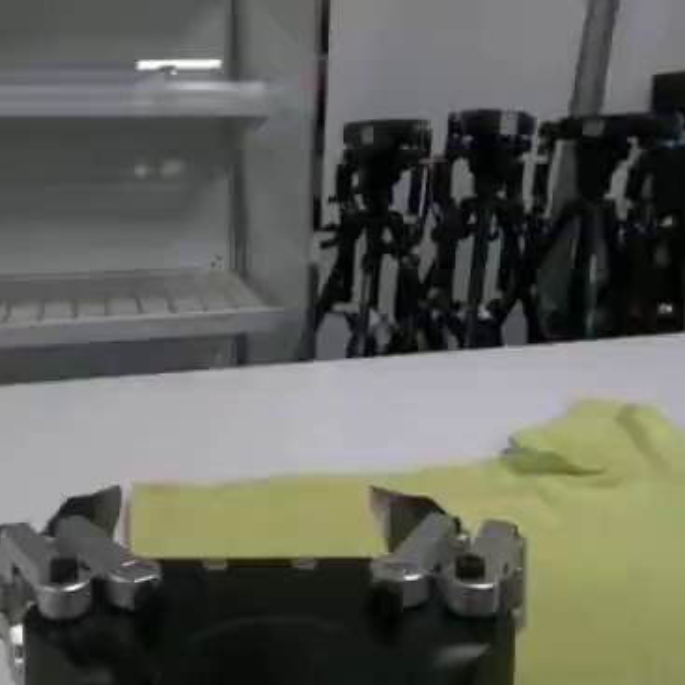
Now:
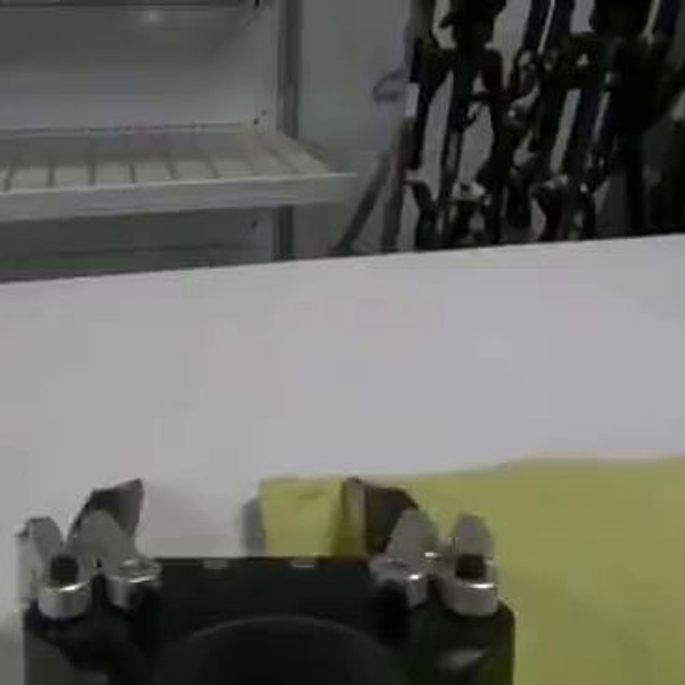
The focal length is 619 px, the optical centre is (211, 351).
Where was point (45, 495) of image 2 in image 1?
[23, 498]
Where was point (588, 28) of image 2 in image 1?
[471, 194]
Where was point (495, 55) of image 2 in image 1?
[398, 215]
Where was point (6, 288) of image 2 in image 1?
[3, 389]
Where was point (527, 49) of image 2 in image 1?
[411, 212]
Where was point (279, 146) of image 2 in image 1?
[228, 285]
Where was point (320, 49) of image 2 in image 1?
[257, 212]
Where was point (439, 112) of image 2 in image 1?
[358, 259]
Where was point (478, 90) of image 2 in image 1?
[387, 241]
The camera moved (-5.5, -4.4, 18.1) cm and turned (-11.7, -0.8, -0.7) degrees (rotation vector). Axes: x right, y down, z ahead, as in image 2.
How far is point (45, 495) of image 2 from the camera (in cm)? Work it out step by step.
In image 1: (23, 498)
Lens distortion: small
With the camera's turn undone = (23, 498) rotated by (11.7, 0.8, 0.7) degrees = (36, 366)
Parallax in y = 366 - 495 = -129 px
Pixels from centre = 366 - 351 = 15 px
Depth = (focal length × move down - pixels from centre × move ahead) / parallax = (619 × (-4.4) - 15 × 18.1) / (-129) = (-2723.6 - 271.5) / (-129) = -2995.1 / (-129) = 23.2 cm
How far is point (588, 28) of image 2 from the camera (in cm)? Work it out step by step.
In image 1: (471, 194)
Lens distortion: small
With the camera's turn undone = (471, 194) rotated by (11.7, 0.8, 0.7) degrees = (505, 52)
Parallax in x = 505 - 588 = -83 px
Pixels from centre = 505 - 211 = 294 px
Depth = (focal length × move right - pixels from centre × move ahead) / parallax = (619 × (-5.5) - 294 × 18.1) / (-83) = (-3404.5 - 5321.4) / (-83) = -8725.9 / (-83) = 105.1 cm
